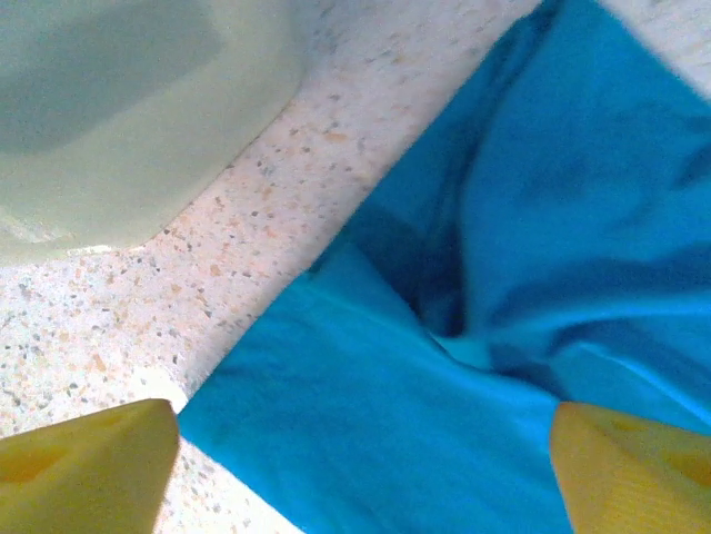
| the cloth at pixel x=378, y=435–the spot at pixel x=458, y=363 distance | 42 millimeters |
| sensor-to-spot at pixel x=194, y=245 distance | 168 millimeters |
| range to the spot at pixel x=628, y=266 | 161 millimeters |
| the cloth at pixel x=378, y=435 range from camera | 169 millimeters |
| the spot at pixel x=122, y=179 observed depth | 112 millimeters |
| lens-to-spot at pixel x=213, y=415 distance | 170 millimeters |
